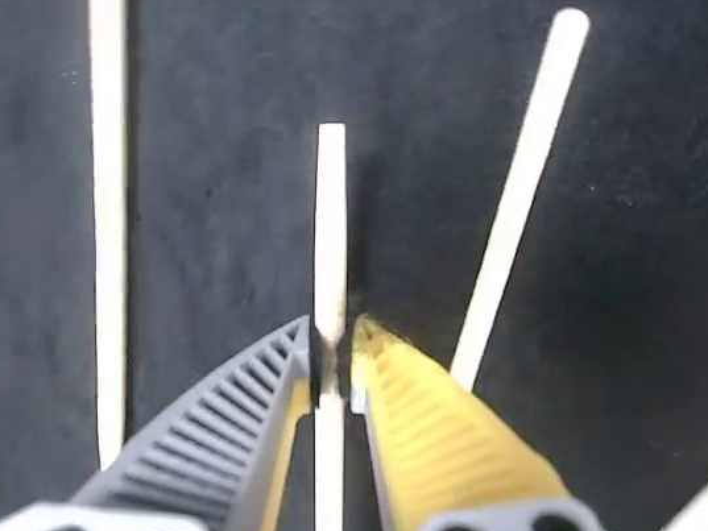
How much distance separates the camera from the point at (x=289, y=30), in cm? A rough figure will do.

11 cm

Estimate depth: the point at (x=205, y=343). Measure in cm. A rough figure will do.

14 cm

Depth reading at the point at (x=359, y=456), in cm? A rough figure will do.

14 cm

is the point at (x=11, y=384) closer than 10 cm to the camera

no

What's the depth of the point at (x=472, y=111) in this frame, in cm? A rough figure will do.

11 cm

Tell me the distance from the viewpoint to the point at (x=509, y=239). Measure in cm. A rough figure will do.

12 cm

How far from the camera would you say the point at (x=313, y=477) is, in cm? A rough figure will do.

15 cm

